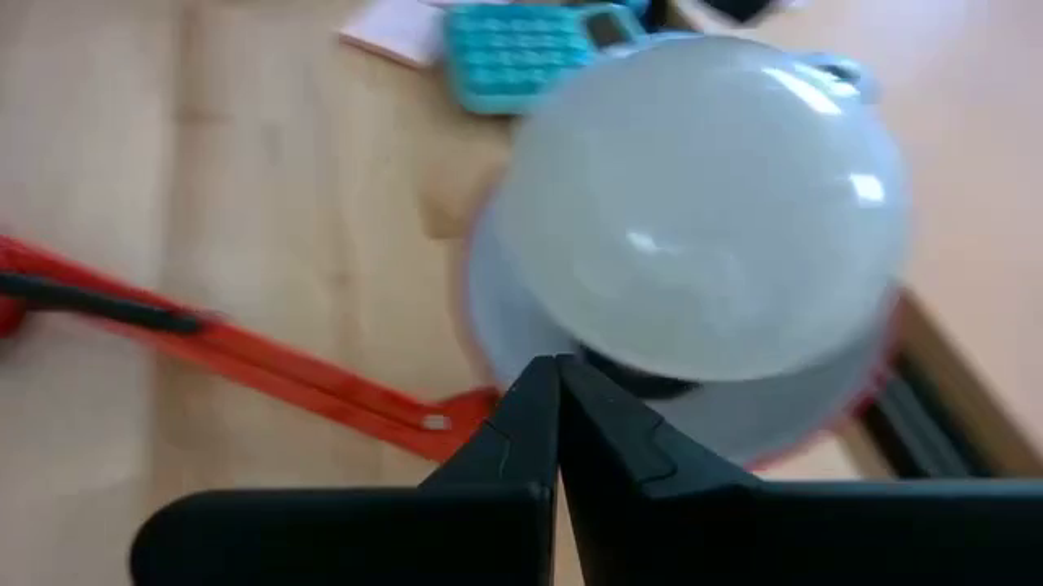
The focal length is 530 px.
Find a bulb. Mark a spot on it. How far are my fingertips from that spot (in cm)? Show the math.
Where the fingertips would meet: at (572, 383), depth ≈ 10.9 cm
Bulb: at (701, 204), depth ≈ 10.9 cm
Ahead = object depth - fingertip depth = 10.9 - 10.9 = 0.0 cm
Right of the fingertips ≈ 2.7 cm
Down from the fingertips ≈ -3.7 cm
Distance = sqrt(ahead^2 + right^2 + down^2) = sqrt(0.0^2 + 2.7^2 + (-3.7)^2) = 4.6 cm
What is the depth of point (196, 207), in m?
0.292
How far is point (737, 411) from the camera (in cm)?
12.6
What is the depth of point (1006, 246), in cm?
36.9
